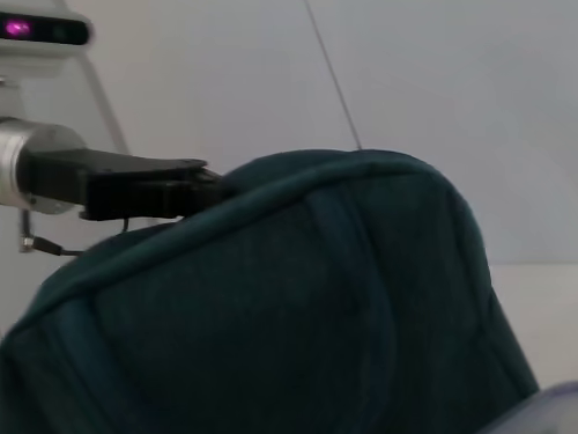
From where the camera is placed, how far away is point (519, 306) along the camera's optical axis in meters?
0.582

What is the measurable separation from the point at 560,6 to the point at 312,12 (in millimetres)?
284

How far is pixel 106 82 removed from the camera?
122.0 centimetres

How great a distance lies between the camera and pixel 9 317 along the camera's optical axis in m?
1.189

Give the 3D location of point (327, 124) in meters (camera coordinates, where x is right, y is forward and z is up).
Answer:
(0.043, 0.769, 0.102)

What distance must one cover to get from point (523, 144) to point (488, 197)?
7.0 cm

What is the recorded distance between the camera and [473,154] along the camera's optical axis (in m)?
0.617

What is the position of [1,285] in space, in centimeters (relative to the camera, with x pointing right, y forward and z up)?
(-47.7, 118.6, -11.4)

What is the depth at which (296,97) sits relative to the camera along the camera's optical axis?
0.796 meters

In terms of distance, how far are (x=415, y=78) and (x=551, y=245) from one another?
190mm

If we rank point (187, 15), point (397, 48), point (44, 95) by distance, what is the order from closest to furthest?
point (397, 48) < point (187, 15) < point (44, 95)

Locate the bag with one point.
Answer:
(254, 333)

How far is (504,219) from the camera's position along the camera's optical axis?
2.022 ft

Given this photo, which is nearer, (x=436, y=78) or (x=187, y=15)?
(x=436, y=78)

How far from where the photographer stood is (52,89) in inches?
49.09

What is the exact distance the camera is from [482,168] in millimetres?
613

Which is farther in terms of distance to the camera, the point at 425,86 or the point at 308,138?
the point at 308,138

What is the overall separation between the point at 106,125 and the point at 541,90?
0.909m
